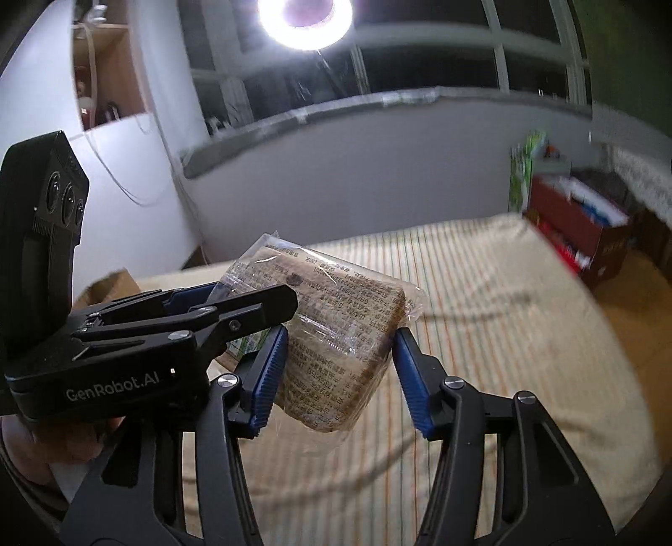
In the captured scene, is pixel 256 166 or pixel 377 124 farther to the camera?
pixel 256 166

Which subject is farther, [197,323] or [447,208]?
[447,208]

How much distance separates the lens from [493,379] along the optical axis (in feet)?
0.51

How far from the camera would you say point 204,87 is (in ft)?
2.88

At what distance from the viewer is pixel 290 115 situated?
60.2cm

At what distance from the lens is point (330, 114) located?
59.7cm

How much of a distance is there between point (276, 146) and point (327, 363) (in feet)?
2.24

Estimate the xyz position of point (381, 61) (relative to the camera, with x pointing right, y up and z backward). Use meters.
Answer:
(0.235, 1.069, -1.025)

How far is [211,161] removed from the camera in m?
0.67

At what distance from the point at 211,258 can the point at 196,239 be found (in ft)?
0.34

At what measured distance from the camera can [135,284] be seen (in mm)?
340

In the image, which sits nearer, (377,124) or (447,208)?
(377,124)

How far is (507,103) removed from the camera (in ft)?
1.71

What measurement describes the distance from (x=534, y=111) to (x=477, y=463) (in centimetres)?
91.1

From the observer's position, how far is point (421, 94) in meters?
0.55

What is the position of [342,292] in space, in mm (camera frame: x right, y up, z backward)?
(3, -12, -120)

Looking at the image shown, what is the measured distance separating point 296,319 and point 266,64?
1470mm

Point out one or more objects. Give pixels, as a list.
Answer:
- bright ceiling lamp (305, 16)
